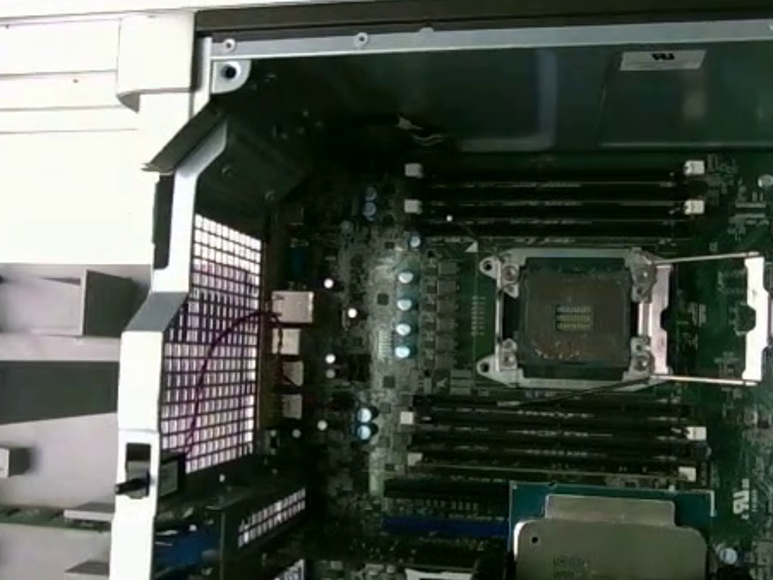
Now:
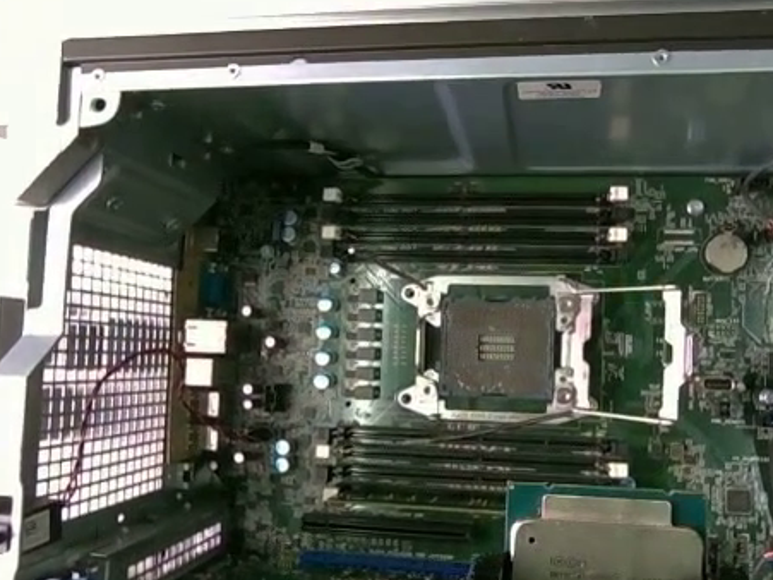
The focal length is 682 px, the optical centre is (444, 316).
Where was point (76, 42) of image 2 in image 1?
[208, 12]
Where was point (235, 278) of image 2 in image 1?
[315, 253]
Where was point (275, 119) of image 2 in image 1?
[373, 91]
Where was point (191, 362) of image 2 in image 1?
[278, 332]
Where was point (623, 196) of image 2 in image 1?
[699, 170]
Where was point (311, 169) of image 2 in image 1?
[391, 145]
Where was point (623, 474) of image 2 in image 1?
[700, 437]
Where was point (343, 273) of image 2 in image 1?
[422, 247]
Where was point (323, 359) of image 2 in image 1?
[403, 330]
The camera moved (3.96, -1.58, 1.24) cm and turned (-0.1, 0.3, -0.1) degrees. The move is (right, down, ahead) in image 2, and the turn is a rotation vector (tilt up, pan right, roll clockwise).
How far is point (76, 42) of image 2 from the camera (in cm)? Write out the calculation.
In image 1: (208, 12)
Lens distortion: small
Corrected for the turn = (208, 12) rotated by (0.1, -0.3, 0.1) degrees = (204, 10)
Disparity in x = 204 − 76 = 128 px
Pixels from centre = 204 − 444 = -240 px
Depth = (focal length × move right − pixels from centre × move ahead) / disparity = (682 × 3.96 − (-240) × 1.24) / 128 = (2700.72 − (-297.6)) / 128 = 2998.32 / 128 = 23.4 cm
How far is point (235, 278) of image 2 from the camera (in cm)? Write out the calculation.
In image 1: (315, 253)
Lens distortion: small
Corrected for the turn = (315, 253) rotated by (0.1, -0.3, 0.1) degrees = (311, 252)
Disparity in x = 311 − 235 = 76 px
Pixels from centre = 311 − 444 = -133 px
Depth = (focal length × move right − pixels from centre × move ahead) / disparity = (682 × 3.96 − (-133) × 1.24) / 76 = (2700.72 − (-164.92)) / 76 = 2865.64 / 76 = 37.7 cm
